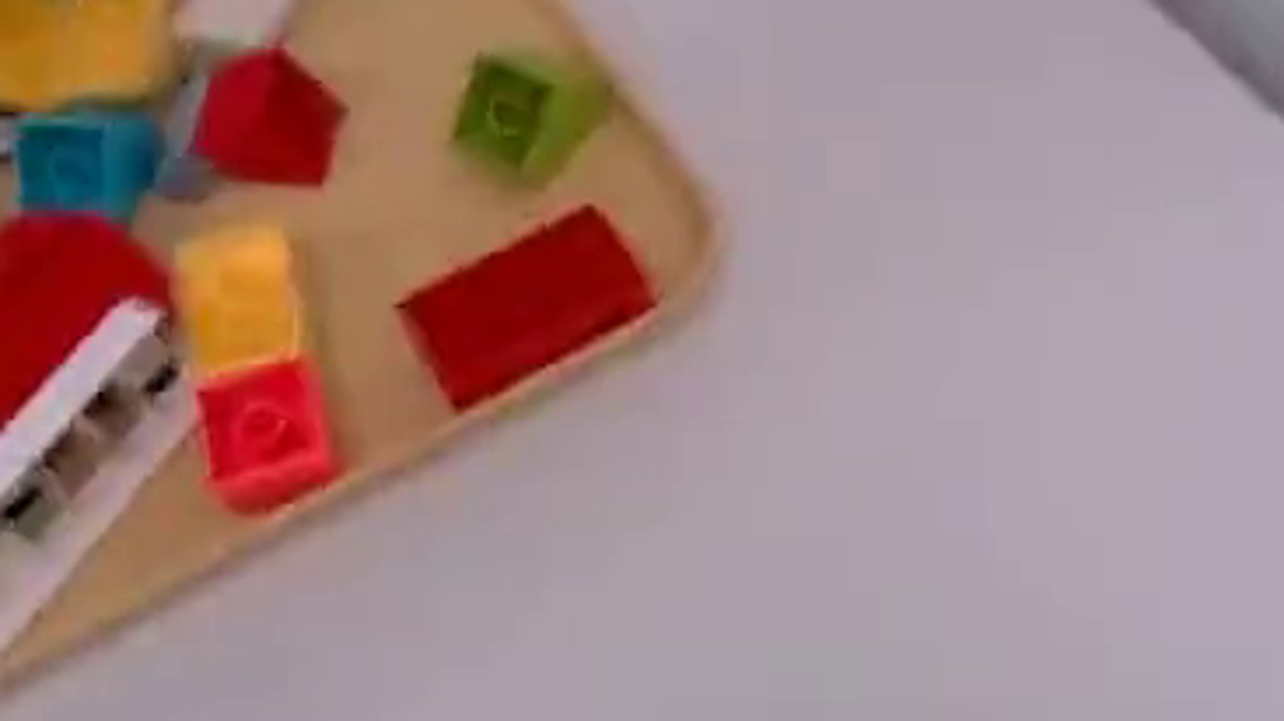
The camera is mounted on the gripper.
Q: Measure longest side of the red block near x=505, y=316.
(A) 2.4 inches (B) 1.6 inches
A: (A)
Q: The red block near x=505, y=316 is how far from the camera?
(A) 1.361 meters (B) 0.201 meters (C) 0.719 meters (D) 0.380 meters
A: (D)
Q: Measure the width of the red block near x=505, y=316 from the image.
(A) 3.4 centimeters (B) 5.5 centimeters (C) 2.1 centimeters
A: (A)
